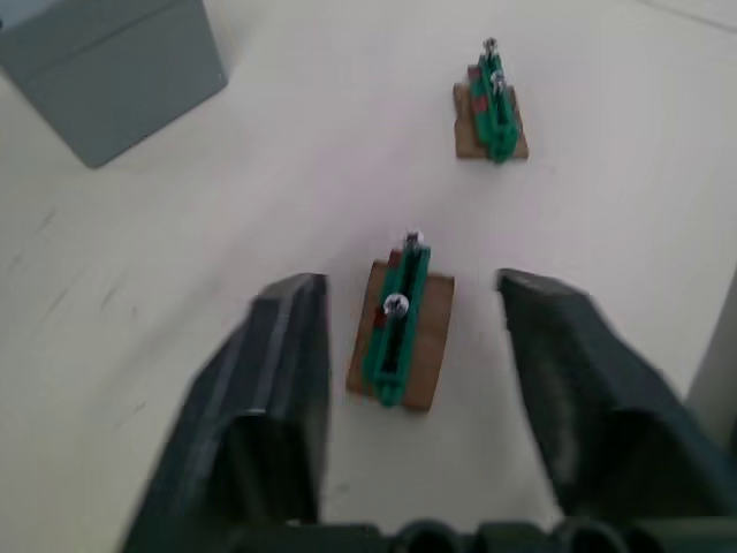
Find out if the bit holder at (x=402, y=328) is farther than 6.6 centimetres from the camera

Yes

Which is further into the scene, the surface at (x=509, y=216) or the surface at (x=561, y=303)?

surface at (x=509, y=216)

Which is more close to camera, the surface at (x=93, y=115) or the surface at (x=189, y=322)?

surface at (x=189, y=322)

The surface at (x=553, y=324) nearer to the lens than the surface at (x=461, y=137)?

Yes

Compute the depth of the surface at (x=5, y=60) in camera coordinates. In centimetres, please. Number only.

12.9

